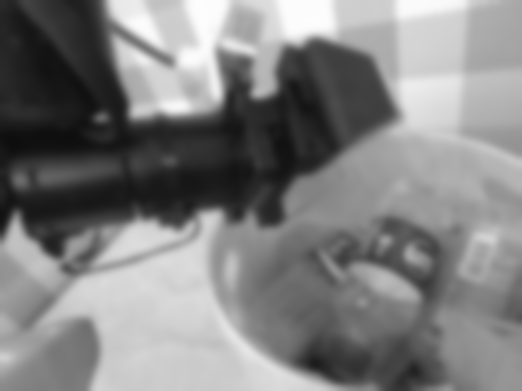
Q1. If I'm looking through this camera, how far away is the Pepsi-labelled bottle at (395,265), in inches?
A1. 9.6 inches.

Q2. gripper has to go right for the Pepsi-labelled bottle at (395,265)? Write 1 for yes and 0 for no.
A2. 1

